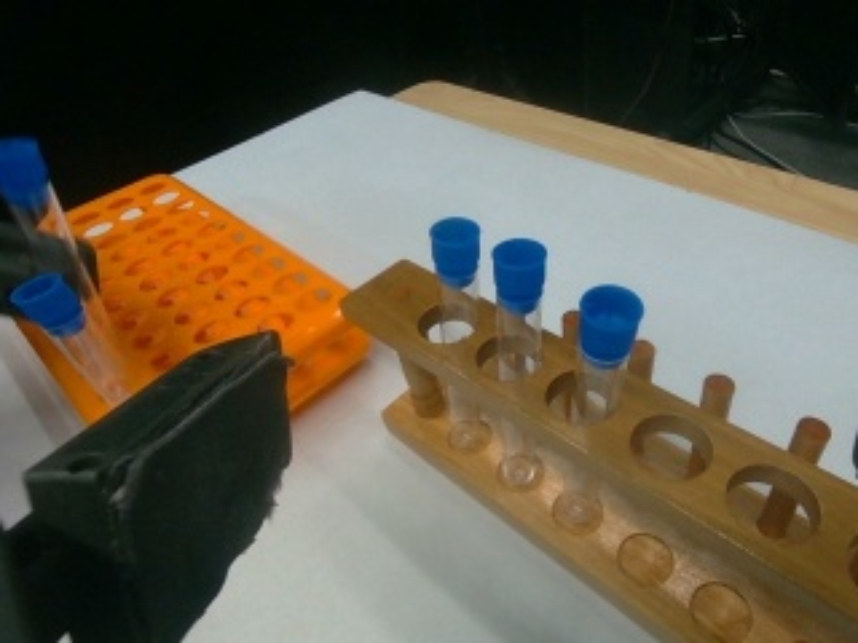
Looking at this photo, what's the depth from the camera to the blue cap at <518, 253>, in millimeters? 176 mm
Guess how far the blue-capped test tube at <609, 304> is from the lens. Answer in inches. 6.1 in
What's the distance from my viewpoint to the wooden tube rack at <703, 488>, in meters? 0.154 m
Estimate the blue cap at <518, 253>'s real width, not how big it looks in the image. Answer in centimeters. 1.4 cm
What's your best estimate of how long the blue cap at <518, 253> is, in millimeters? 22 mm
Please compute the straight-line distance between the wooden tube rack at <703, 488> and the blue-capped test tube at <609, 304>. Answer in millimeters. 55 mm
